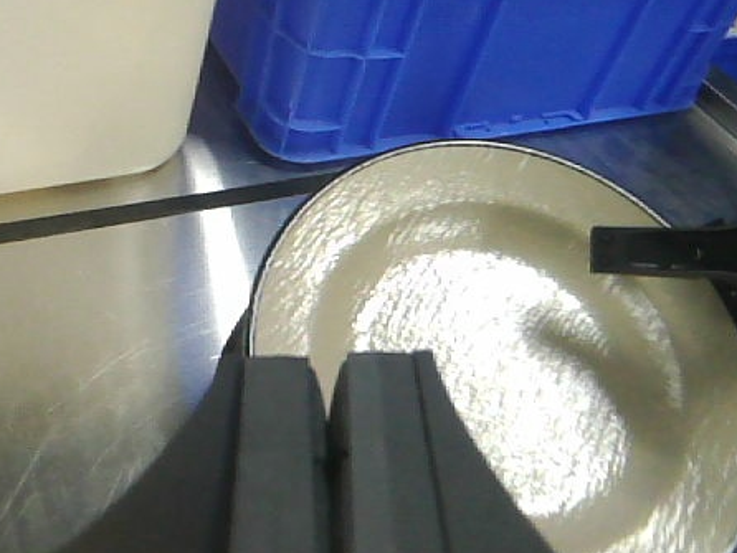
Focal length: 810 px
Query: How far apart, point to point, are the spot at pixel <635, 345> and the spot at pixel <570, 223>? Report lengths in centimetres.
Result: around 6.3 cm
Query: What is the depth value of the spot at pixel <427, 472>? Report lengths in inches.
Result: around 3.5 in
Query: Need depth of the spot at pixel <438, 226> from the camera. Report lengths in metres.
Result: around 0.380 m
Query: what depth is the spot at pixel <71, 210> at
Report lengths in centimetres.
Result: around 45.8 cm
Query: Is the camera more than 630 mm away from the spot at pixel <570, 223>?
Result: nope
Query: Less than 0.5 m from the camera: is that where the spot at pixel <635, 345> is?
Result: yep
